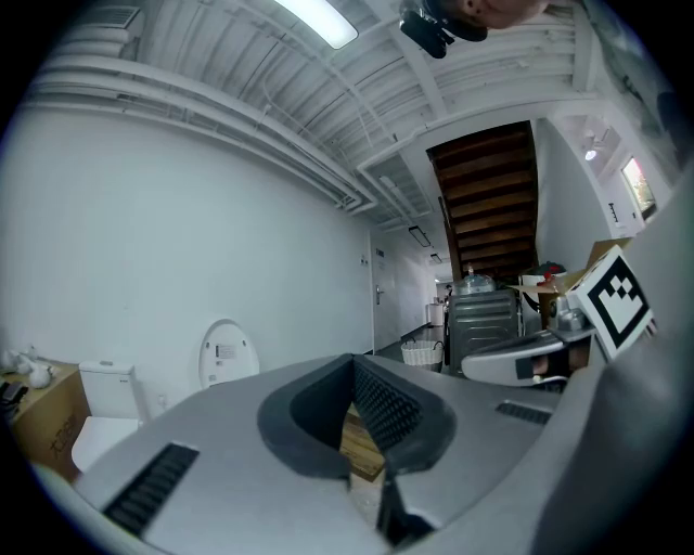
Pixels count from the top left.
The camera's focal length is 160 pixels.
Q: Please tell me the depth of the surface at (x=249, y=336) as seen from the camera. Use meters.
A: The depth is 1.122 meters.
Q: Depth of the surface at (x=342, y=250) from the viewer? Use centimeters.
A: 219.0 centimeters or so.
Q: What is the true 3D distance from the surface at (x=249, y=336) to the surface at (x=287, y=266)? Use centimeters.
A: My estimate is 71.1 centimeters.
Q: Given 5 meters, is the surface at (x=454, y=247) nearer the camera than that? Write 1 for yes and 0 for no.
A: 1
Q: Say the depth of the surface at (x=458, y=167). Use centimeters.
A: 151.1 centimeters.
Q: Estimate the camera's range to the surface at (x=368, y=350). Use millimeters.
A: Depth: 2330 millimeters.
